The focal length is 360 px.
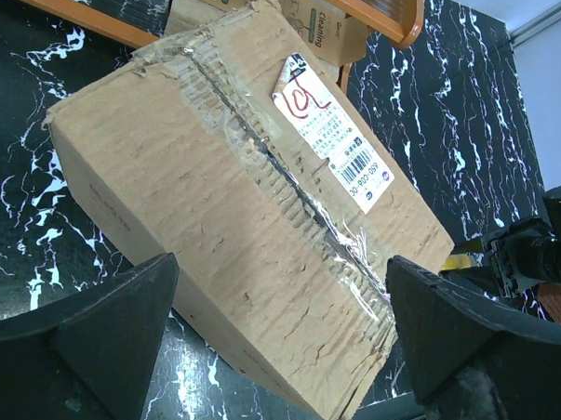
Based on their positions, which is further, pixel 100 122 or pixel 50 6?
pixel 50 6

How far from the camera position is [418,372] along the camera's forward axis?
0.112 meters

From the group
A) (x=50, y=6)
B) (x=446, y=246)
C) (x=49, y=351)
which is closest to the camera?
(x=49, y=351)

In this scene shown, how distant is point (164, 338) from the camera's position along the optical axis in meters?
0.366

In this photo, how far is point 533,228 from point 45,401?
1.847 ft

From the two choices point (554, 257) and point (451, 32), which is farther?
point (451, 32)

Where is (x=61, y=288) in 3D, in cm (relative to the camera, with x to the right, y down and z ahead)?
(-20.4, 7.3, 33.6)

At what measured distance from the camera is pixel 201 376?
0.373m

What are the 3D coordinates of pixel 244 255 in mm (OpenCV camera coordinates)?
(-22, 28, 224)

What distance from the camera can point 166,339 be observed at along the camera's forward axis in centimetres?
36.7

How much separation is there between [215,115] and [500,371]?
206mm

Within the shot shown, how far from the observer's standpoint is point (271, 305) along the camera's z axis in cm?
22.5

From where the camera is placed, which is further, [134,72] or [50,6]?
[50,6]

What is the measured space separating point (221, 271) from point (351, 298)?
96 millimetres

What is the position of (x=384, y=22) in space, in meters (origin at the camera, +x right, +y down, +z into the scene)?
(0.109, -0.197, 0.379)

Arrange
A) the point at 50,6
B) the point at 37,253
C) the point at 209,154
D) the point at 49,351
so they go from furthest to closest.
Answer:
the point at 50,6, the point at 37,253, the point at 209,154, the point at 49,351

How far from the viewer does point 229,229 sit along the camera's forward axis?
0.731 feet

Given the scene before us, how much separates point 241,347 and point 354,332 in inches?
3.08

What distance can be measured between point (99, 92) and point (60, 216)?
0.642 ft

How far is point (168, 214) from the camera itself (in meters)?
0.209

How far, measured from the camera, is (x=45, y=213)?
1.126 ft

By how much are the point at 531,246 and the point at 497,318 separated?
460 mm

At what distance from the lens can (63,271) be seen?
0.340 metres
